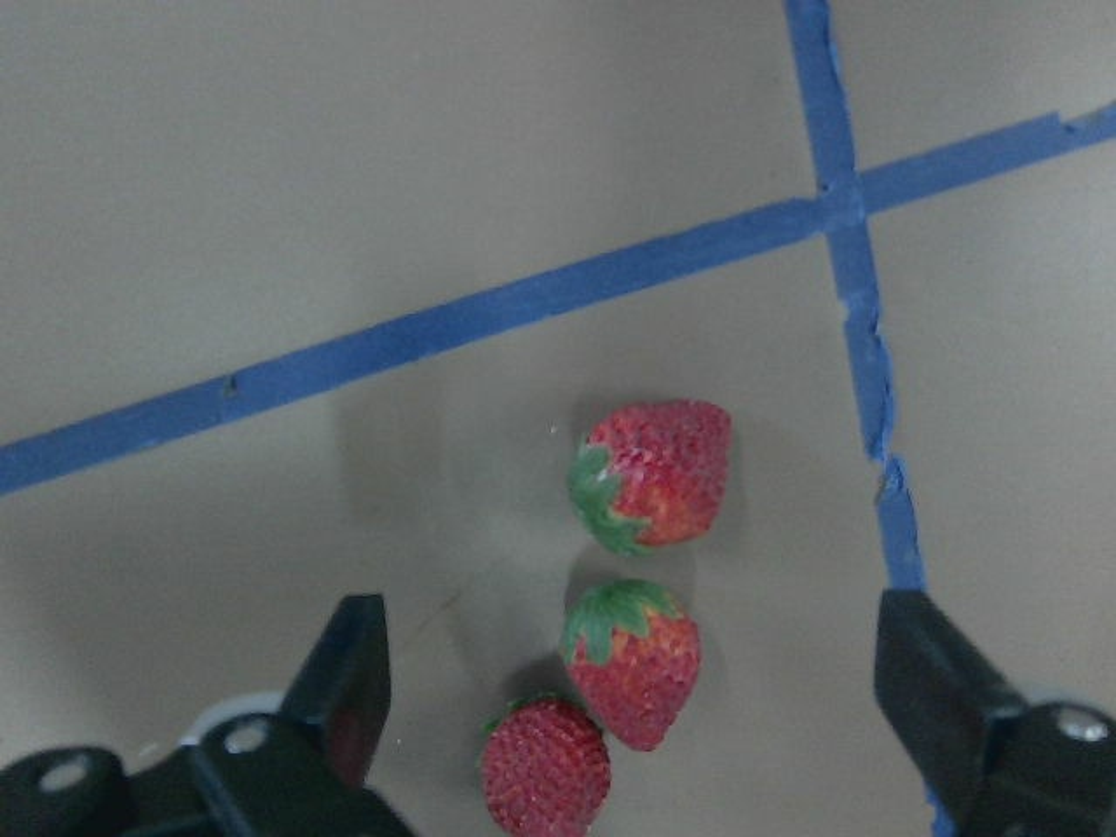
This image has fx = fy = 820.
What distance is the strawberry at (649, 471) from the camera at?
Approx. 161 mm
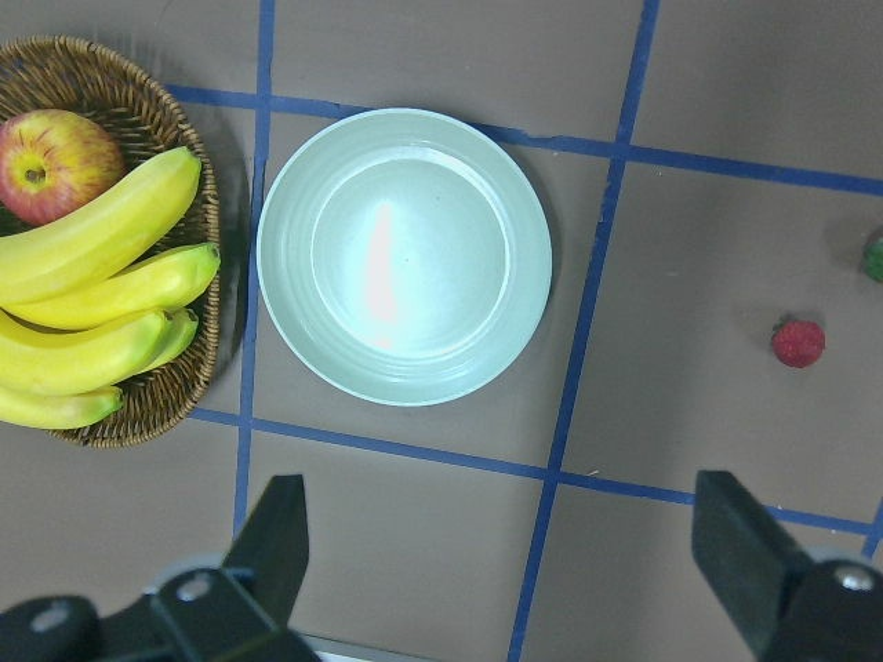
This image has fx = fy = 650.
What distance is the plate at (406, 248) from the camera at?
Approx. 442 mm
